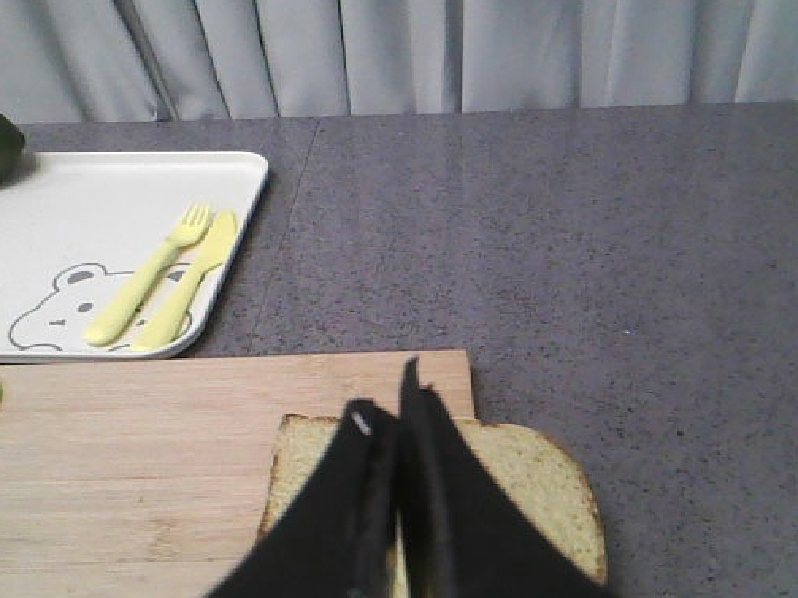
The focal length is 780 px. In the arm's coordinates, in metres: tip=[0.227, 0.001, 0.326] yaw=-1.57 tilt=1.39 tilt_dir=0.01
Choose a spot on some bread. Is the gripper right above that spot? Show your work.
Bread: at (535, 471)
Going straight down, the gripper lands: below the image
Gap right in the image ≈ 0.047 m
Gap up in the image ≈ 0.160 m
Image right, in the arm's axes = (cos(yaw), sin(yaw)) = (cos(-1.57), sin(-1.57)) = (0.001, -1.000)
Image up, in the arm's axes = (-sin(yaw), cos(yaw)) = (1.000, 0.001)
Move = gap right · image right + gap up · image up = 0.047 · (0.001, -1.000) + 0.160 · (1.000, 0.001) = (0.160, -0.047) m
Goal = tip + move = (0.227, 0.001) + (0.160, -0.047) = (0.387, -0.046) m
Length of the move = √(0.160² + (-0.047)²) = 0.167 m
Lined up (within 0.02 m)? 0.167 ≥ 0.02, so no
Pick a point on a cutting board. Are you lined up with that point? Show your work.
Cutting board: at (105, 497)
Going straight down, the gripper lands: below the image
Gap right in the image ≈ -0.152 m
Gap up in the image ≈ 0.171 m
Image right, in the arm's axes = (cos(yaw), sin(yaw)) = (cos(-1.57), sin(-1.57)) = (0.001, -1.000)
Image up, in the arm's axes = (-sin(yaw), cos(yaw)) = (1.000, 0.001)
Move = gap right · image right + gap up · image up = -0.152 · (0.001, -1.000) + 0.171 · (1.000, 0.001) = (0.171, 0.152) m
Goal = tip + move = (0.227, 0.001) + (0.171, 0.152) = (0.398, 0.153) m
Length of the move = √(0.171² + 0.152²) = 0.229 m
Lined up (within 0.02 m)? 0.229 ≥ 0.02, so no
